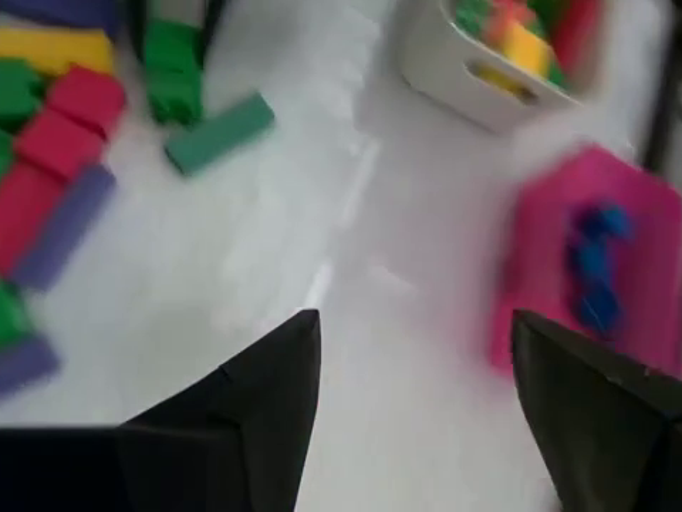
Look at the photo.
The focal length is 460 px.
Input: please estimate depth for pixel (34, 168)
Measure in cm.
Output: 26 centimeters
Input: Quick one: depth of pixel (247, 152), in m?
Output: 0.32 meters
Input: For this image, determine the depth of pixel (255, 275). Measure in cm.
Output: 31 centimeters
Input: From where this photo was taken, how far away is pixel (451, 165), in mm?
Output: 372 millimeters
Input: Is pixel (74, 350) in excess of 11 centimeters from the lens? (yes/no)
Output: yes
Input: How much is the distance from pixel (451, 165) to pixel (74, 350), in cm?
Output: 29 centimeters
